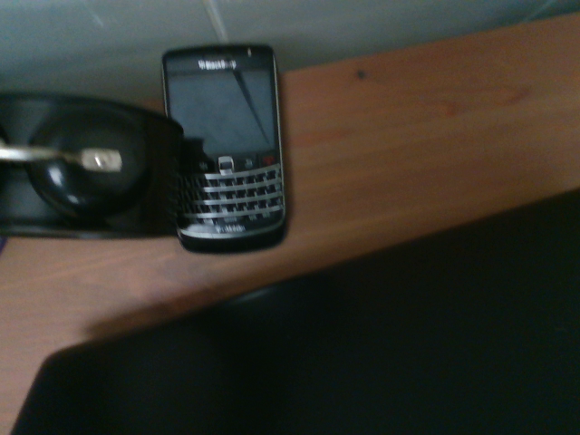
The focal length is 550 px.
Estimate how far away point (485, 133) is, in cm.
30.9
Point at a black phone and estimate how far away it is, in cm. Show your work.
Pixel: (220, 88)
Opposite edges: (218, 46), (231, 250)
Apparent size = sqrt((231 - 218)**2 + (250 - 46)**2) = 204 px
True size ~ 10.7 cm
Distance = focal length * true size / apparent size = 550 * 10.7 / 204 = 28.8 cm
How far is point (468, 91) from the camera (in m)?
0.308
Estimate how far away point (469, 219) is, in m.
0.312
